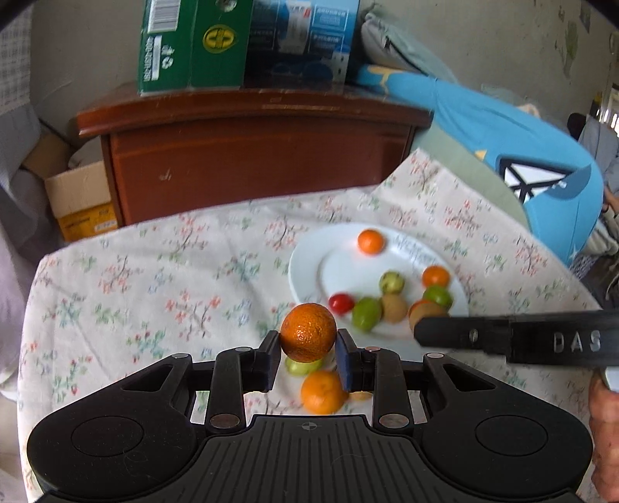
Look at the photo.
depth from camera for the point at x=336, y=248 34.6 centimetres
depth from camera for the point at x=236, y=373 8.7 centimetres
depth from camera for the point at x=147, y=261 29.0 centimetres
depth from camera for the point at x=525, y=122 26.8 centimetres
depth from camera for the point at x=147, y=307 24.9 centimetres
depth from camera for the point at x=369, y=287 30.9 centimetres
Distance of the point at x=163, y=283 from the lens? 27.4 centimetres
